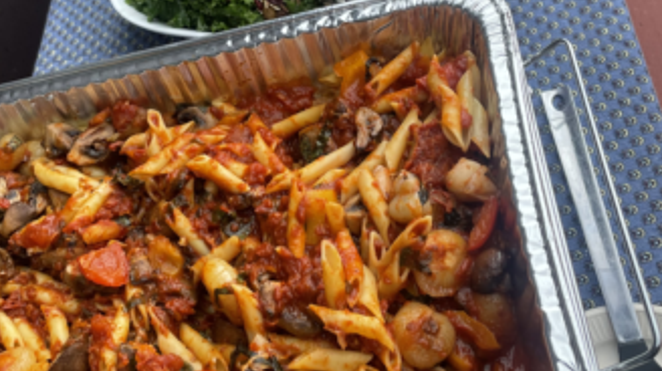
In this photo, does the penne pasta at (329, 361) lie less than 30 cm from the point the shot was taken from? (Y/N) N
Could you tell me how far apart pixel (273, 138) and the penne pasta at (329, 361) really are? 18.3 cm
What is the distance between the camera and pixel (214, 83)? 68.2 cm
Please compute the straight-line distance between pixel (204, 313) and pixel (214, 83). 18.6 cm
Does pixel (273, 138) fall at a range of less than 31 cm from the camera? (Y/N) N
